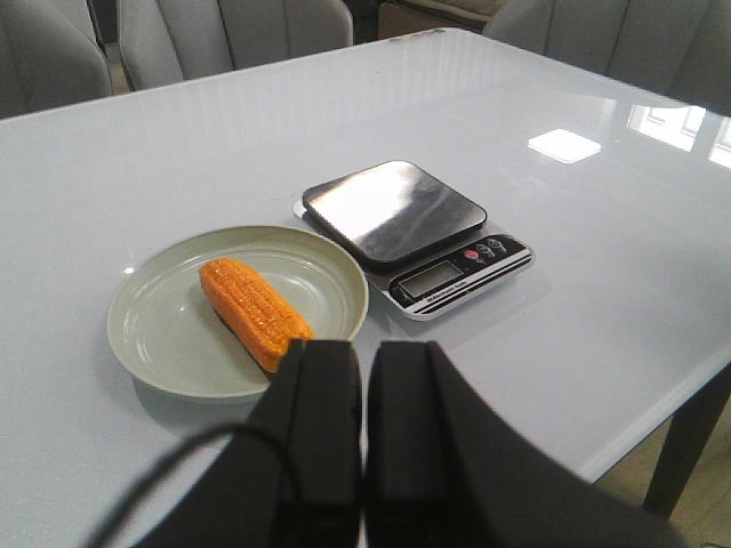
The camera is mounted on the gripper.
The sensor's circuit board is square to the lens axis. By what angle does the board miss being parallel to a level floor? Roughly 51 deg
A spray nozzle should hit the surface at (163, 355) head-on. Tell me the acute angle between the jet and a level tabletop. Roughly 80 deg
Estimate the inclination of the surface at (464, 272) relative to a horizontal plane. Roughly 2 deg
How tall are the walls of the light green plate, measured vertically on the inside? Roughly 2.2 cm
